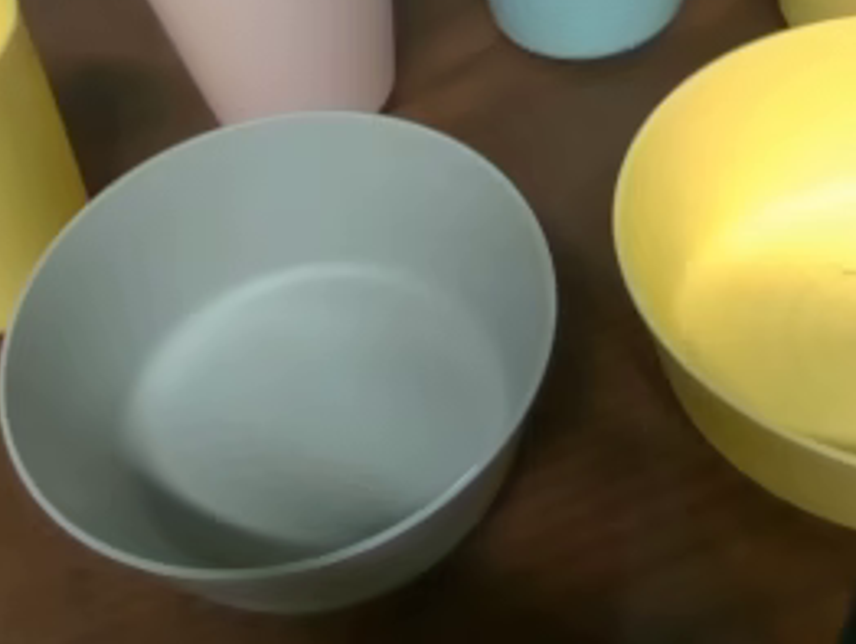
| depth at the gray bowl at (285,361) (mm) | 270 |
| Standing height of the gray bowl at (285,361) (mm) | 44 |
